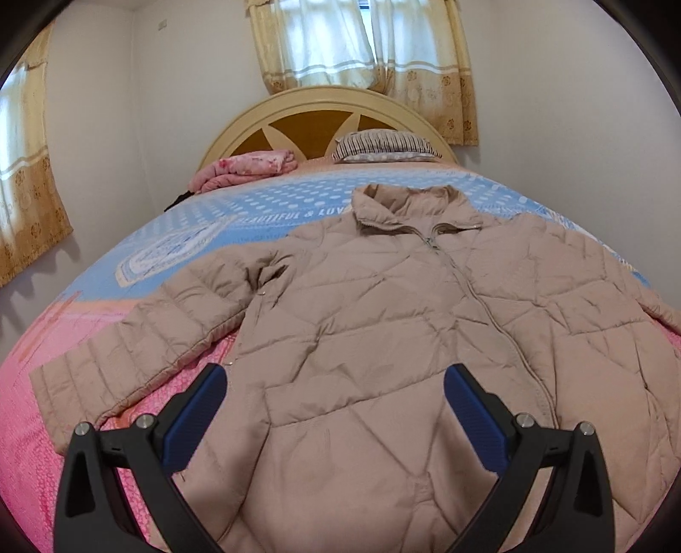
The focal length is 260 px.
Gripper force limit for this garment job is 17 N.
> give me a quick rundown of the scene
A quilted beige jacket is spread out on a bed with a pink and blue cover, and the gripper's jaws are in the foreground. A pillow and a folded pink blanket sit near the curved headboard. Patterned curtains hang at the windows against pale walls.
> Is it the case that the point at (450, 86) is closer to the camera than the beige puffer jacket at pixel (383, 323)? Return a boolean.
False
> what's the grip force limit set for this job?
The grip force limit is 17 N.
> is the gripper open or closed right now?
The gripper is open, with its two jaws apart.
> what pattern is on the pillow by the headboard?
Stripes
